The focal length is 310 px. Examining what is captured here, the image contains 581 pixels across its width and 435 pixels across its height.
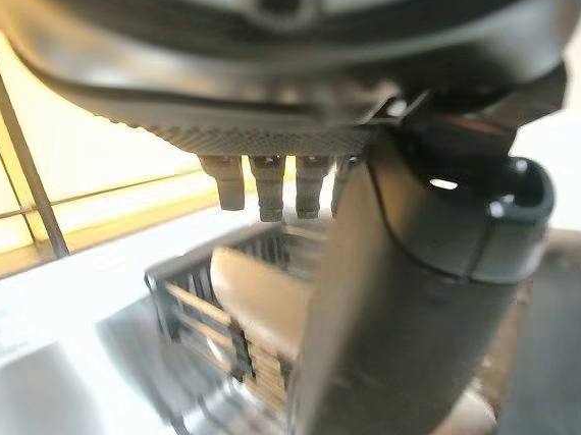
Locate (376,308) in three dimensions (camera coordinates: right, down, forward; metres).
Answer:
(0.018, 0.019, 0.063)

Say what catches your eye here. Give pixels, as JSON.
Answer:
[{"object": "plate", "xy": [269, 295]}]

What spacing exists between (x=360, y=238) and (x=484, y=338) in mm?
34

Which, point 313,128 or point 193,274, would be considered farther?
point 193,274

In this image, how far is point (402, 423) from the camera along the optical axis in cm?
7.8

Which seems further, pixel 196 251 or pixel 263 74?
pixel 196 251

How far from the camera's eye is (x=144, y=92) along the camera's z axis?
0.053 meters

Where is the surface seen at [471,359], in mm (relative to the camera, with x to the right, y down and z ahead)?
(40, 31, 66)

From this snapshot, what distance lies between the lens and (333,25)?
44mm

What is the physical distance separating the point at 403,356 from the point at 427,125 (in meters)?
0.048

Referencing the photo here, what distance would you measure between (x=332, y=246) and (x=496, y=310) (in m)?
0.036

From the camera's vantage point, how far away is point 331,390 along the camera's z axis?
3.05 inches

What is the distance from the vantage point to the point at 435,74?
0.050m

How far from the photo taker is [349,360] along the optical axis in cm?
7.1

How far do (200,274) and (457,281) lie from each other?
1.110 feet

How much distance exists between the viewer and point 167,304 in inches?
14.13

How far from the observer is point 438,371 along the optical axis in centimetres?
6.7

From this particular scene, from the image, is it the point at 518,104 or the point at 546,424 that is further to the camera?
the point at 546,424
